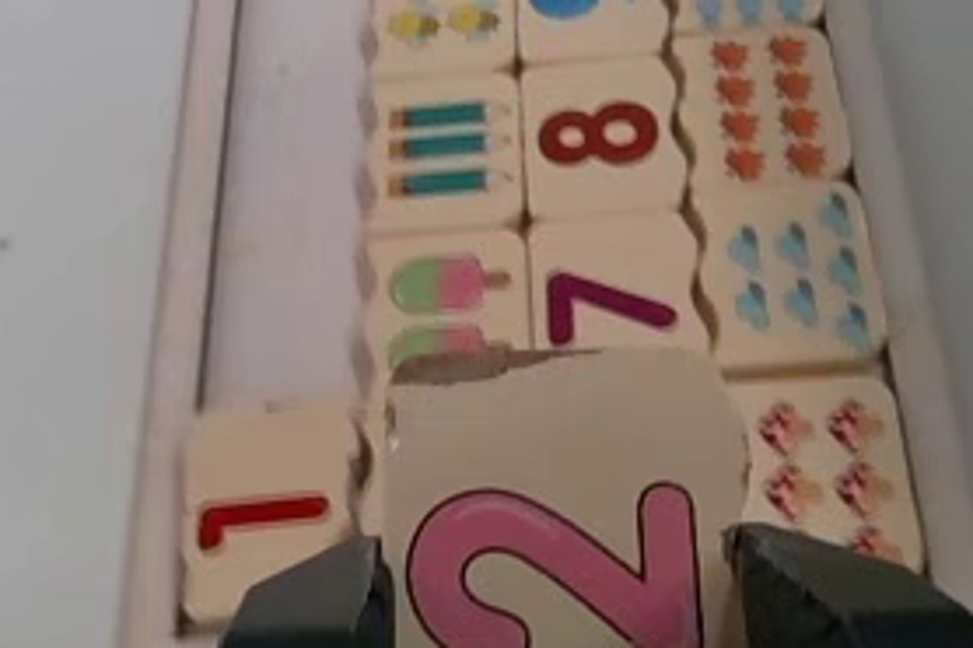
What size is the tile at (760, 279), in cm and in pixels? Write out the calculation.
Real size ≈ 2.8 cm
Endpoints: (700, 285), (871, 269)
Apparent size = √((871 - 700)² + (285 - 269)²) = 172 px
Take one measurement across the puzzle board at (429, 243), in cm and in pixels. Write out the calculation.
Real size ≈ 13.0 cm
Endpoints: (161, 273), (906, 191)
Apparent size = √((906 - 161)² + (273 - 191)²) = 749 px
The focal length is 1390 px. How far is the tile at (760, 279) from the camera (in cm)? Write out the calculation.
Distance from the camera = focal length · real size / apparent size = 1390 · 2.8 / 172 = 22.6 cm
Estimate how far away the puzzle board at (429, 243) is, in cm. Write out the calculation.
Distance from the camera = focal length · real size / apparent size = 1390 · 13.0 / 749 = 24.1 cm
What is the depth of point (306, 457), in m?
0.218
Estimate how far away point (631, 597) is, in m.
0.097
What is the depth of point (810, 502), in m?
0.205
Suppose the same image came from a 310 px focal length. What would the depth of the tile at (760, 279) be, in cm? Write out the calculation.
Distance from the camera = focal length · real size / apparent size = 310 · 2.8 / 172 = 5.0 cm
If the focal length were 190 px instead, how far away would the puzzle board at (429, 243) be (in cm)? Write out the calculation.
Distance from the camera = focal length · real size / apparent size = 190 · 13.0 / 749 = 3.3 cm
